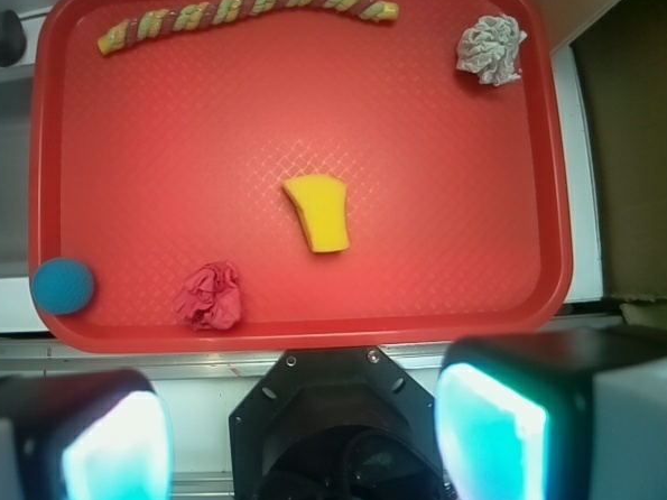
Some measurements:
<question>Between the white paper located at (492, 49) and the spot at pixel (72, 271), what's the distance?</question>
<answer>34.2 cm</answer>
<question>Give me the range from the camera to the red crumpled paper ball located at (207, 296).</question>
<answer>25.5 cm</answer>
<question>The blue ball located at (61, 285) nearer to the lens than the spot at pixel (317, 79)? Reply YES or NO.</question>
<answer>YES</answer>
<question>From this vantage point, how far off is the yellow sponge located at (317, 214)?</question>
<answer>27.3 cm</answer>
